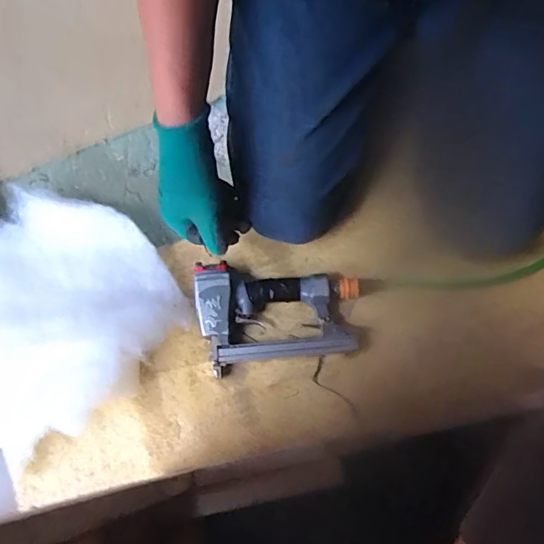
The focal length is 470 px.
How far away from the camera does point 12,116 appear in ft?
2.30

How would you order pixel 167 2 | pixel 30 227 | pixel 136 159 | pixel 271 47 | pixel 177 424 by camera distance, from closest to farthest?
pixel 167 2
pixel 271 47
pixel 177 424
pixel 30 227
pixel 136 159

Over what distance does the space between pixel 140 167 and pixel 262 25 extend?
0.29 m

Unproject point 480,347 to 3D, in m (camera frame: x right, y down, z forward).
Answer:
(0.259, 0.094, 0.561)

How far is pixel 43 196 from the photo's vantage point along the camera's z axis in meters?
0.61

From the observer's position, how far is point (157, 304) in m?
0.61

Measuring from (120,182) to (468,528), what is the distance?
611mm

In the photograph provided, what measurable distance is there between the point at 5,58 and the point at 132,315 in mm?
436

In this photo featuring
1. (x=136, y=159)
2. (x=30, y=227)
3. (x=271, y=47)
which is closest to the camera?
(x=271, y=47)

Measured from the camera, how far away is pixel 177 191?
494mm

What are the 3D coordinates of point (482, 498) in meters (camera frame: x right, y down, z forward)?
(0.115, 0.124, 0.241)

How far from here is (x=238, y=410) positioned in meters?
0.59

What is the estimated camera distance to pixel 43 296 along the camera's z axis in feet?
1.97

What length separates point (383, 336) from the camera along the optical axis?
591 millimetres

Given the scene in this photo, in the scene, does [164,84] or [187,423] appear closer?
[164,84]

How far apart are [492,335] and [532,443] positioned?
365 millimetres

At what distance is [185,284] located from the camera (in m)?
0.63

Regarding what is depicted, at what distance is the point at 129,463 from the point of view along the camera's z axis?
1.845 ft

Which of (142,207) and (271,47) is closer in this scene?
(271,47)

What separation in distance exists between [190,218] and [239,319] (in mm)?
149

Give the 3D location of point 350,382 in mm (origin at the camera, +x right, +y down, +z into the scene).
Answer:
(100, 140, 575)

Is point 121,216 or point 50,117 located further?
point 50,117

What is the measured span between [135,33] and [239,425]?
567 millimetres
